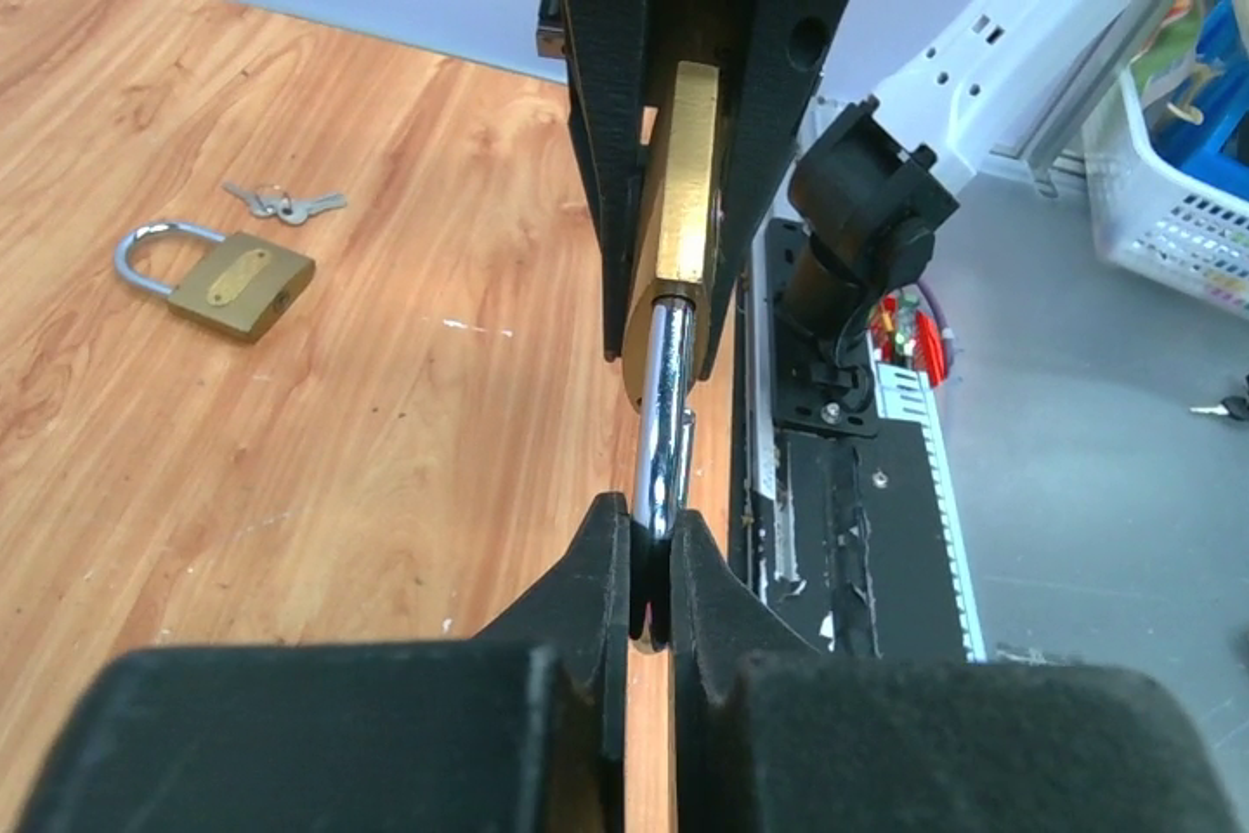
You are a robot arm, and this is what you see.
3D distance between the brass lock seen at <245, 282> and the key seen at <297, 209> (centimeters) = 8
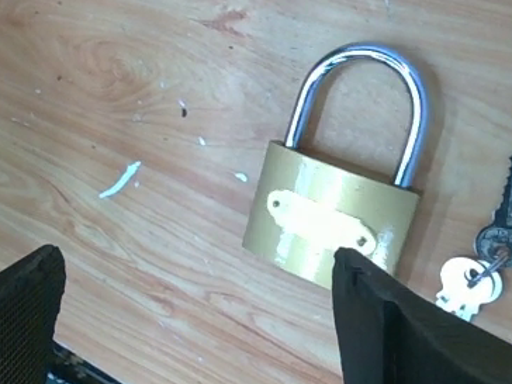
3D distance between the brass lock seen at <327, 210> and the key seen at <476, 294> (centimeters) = 7
